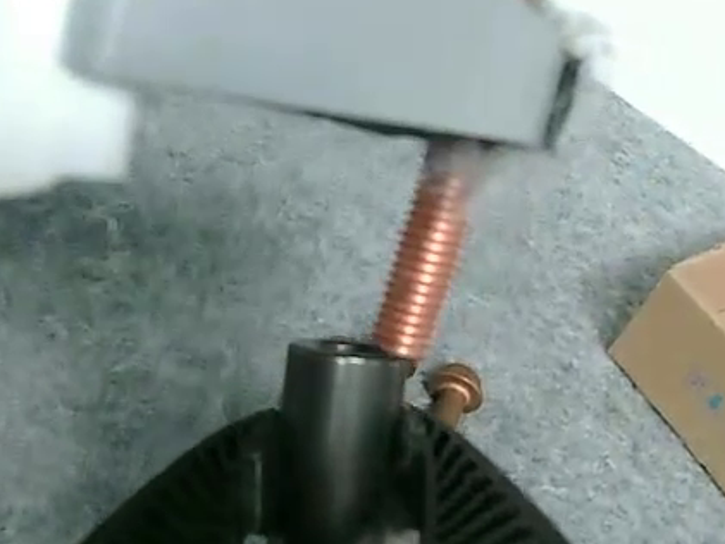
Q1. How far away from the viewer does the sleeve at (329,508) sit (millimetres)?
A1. 111 mm

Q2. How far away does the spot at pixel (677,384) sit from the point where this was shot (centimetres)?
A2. 29.3 cm

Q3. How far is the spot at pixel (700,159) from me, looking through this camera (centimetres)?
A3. 46.0 cm

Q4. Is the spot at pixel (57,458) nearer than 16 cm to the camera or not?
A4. no

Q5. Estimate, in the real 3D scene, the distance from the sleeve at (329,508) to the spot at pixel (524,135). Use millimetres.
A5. 59 mm

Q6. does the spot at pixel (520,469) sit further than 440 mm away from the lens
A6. no

